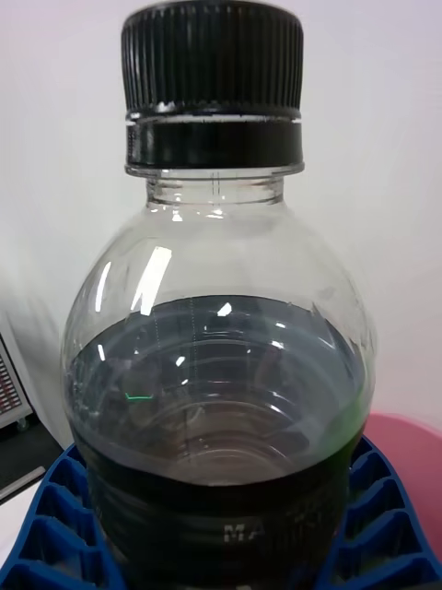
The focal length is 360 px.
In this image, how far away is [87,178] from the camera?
0.598 m

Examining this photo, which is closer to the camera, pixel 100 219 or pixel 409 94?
pixel 409 94

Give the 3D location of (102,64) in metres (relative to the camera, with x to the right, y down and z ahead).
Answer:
(-0.146, -0.296, 0.455)

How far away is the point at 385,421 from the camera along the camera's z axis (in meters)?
0.297

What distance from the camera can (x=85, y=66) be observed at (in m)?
0.485

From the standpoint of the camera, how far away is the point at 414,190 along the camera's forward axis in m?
0.237

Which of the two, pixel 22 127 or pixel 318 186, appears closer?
pixel 318 186

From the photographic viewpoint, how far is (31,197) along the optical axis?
2.693 ft

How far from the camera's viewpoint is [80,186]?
2.056 ft

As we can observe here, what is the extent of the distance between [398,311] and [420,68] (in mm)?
159

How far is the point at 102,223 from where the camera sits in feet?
2.023

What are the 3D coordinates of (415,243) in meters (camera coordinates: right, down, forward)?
(0.137, -0.037, 0.248)

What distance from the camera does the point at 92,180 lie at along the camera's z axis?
0.587m

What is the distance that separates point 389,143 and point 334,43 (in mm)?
78

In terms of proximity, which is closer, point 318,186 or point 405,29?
point 405,29

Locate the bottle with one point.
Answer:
(222, 370)

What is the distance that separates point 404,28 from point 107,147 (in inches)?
16.24

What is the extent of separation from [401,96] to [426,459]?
10.07 inches
